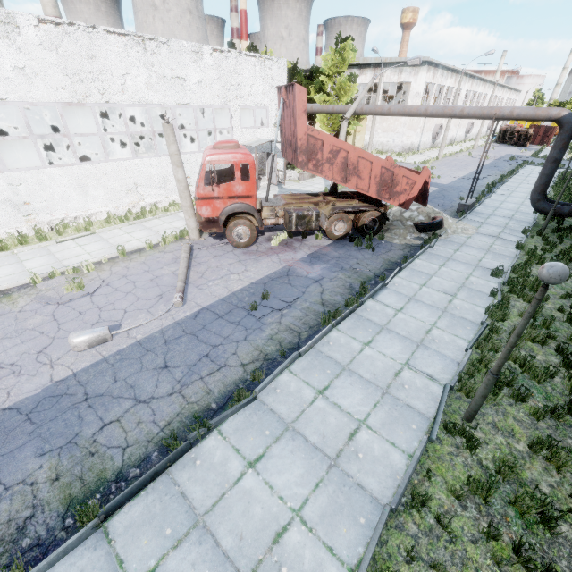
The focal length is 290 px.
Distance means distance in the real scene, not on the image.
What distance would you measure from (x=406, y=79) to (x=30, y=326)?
141 feet

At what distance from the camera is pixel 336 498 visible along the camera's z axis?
14.8 feet

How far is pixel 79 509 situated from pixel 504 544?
6.03 metres

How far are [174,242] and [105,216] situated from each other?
5.43m

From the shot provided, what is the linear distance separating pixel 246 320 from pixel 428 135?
1780 inches

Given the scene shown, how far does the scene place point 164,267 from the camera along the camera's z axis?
10.8 m

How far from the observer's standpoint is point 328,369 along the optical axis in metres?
6.71

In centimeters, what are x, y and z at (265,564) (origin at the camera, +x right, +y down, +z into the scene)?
(-27, 373, 384)

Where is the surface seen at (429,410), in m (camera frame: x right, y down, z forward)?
(2.93, 2.54, 5.84)

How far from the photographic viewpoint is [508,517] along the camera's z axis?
432 centimetres

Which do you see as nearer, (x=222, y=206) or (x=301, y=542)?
(x=301, y=542)

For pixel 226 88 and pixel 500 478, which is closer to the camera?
pixel 500 478

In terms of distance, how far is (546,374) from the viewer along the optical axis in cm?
621

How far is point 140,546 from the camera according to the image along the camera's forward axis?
397cm

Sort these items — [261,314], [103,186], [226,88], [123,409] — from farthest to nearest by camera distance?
[226,88]
[103,186]
[261,314]
[123,409]

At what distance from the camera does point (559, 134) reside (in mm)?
13188

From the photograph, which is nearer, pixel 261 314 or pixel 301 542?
pixel 301 542

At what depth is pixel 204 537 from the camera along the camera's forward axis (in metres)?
4.06

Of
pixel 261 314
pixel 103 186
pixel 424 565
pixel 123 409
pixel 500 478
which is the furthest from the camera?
pixel 103 186

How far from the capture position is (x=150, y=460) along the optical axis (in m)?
4.93

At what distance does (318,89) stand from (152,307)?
80.6ft

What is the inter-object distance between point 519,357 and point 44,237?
17.5 metres

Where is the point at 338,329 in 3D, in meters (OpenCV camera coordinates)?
(1.45, 1.20, 7.93)
